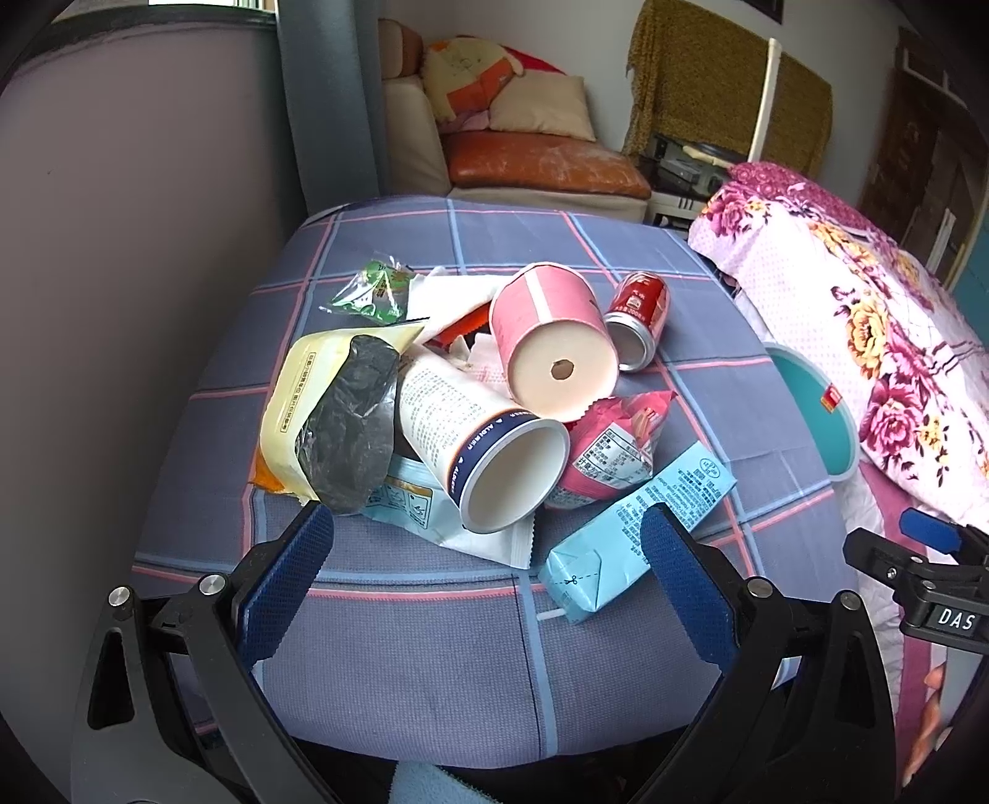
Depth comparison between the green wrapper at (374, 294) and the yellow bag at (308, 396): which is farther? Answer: the green wrapper
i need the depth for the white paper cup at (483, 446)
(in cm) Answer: 14.3 cm
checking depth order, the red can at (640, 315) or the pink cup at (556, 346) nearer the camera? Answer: the pink cup
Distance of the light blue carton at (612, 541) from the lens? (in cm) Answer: 17.6 cm
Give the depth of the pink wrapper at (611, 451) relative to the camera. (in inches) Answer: 7.0 in
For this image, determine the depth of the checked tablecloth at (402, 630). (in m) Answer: 0.183 m
